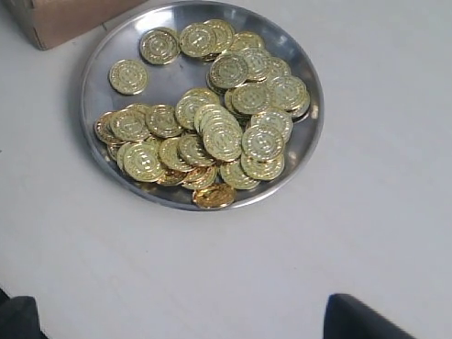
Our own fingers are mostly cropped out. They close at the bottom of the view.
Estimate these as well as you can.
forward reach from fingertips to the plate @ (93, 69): 31.3 cm.
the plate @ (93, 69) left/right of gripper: Left.
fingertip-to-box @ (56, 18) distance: 34.9 cm.
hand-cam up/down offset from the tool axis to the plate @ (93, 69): Up 4.4 cm.
